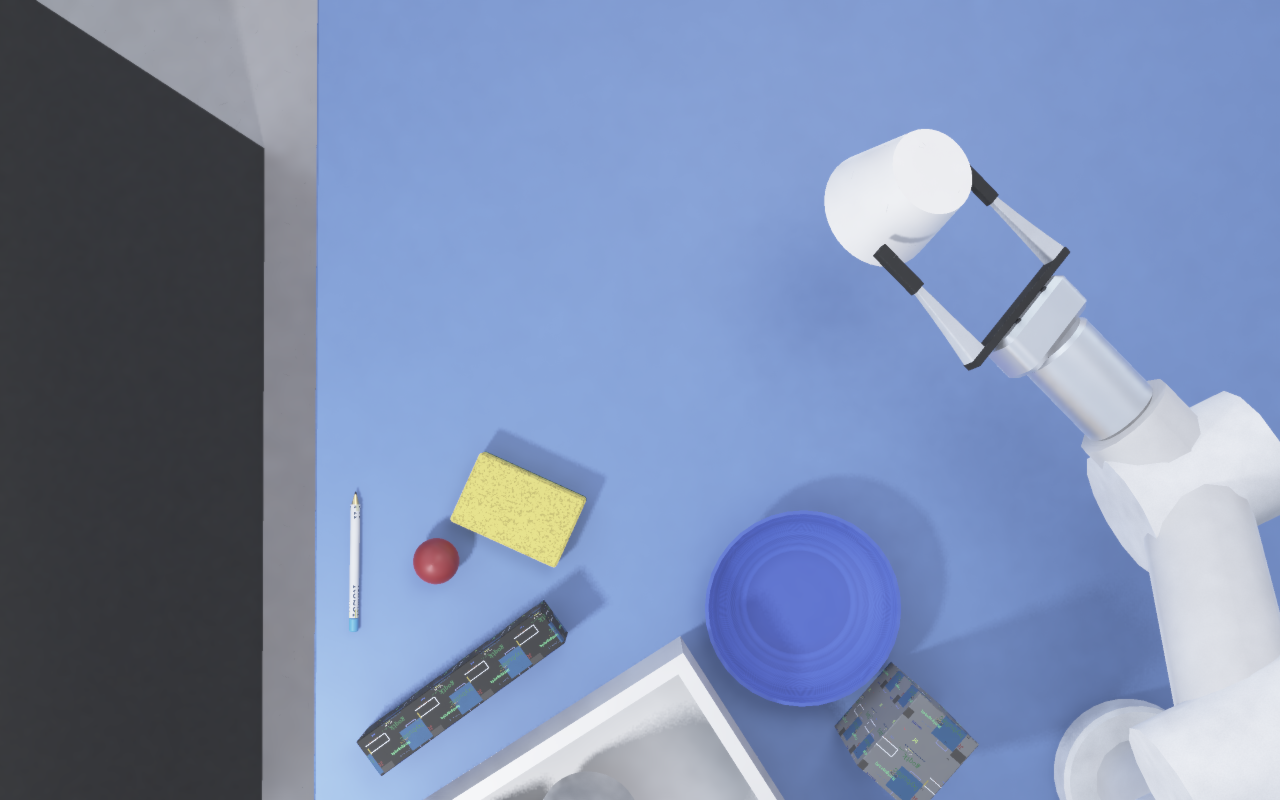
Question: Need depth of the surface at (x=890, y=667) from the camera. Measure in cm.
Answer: 114.2 cm.

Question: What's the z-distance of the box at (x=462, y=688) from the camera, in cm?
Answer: 110.4 cm.

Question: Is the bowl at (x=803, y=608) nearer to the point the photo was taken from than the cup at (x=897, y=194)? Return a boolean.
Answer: False

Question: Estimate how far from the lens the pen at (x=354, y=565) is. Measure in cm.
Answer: 114.5 cm.

